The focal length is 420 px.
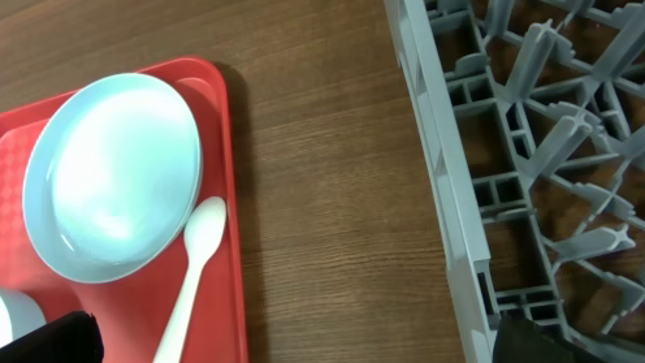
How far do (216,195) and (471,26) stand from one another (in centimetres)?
22.8

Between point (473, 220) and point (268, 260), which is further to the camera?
point (268, 260)

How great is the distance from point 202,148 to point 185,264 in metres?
0.096

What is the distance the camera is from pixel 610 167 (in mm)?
268

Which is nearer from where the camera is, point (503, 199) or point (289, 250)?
point (503, 199)

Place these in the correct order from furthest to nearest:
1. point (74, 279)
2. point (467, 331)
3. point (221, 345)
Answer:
point (74, 279)
point (221, 345)
point (467, 331)

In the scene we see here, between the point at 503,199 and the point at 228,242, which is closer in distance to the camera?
the point at 503,199

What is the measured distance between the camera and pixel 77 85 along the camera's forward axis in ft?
1.341

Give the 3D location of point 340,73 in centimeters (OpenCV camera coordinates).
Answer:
(1.3, -8.6, 33.8)

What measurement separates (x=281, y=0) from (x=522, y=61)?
0.216 meters

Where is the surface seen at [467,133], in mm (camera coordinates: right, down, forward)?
(99, -33, 298)

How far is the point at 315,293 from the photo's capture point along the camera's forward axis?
30.1 centimetres

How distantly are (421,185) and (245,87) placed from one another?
0.553 ft

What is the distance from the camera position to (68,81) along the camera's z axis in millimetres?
413

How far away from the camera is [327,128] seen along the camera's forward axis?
33.0cm

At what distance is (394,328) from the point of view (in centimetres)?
28.3

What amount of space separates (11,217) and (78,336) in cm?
39.6

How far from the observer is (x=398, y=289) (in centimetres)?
28.8

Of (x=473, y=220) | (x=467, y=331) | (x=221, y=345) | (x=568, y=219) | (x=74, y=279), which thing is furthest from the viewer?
(x=74, y=279)

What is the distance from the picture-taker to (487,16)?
0.937 feet

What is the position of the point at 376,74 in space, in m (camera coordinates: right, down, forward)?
(0.041, -0.083, 0.330)

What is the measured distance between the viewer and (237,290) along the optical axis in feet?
0.986

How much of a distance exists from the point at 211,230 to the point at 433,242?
0.164 meters
